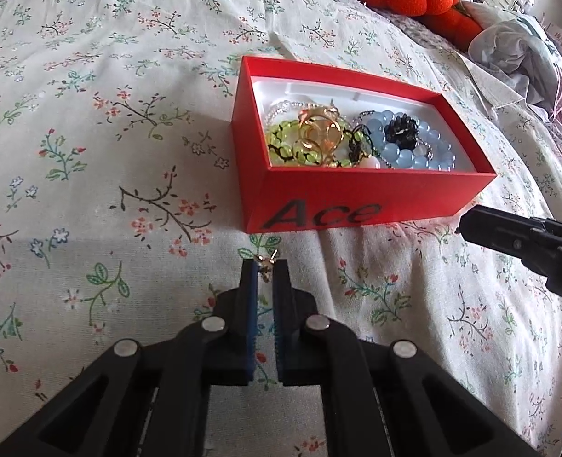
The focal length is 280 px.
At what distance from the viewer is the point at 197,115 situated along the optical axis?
178 mm

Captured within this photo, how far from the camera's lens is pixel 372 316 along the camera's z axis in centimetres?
15.3

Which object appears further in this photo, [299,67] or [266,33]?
[266,33]

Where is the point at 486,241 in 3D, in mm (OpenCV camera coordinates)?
(112, 11, 125)

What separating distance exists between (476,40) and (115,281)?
2.929 feet

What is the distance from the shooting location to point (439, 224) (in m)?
0.194

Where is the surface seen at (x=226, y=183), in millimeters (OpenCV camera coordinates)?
(-32, -27, 165)

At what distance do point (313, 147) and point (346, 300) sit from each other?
86mm

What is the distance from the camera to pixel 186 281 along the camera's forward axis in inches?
5.09

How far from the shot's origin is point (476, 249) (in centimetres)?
20.0

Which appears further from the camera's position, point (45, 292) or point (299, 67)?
point (299, 67)

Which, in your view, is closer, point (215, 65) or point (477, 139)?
point (215, 65)

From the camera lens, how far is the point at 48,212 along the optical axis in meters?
0.112

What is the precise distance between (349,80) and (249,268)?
14.9 centimetres

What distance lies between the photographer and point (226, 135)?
7.16 inches

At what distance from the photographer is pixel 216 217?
15.1 centimetres

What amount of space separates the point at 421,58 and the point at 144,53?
0.463 metres
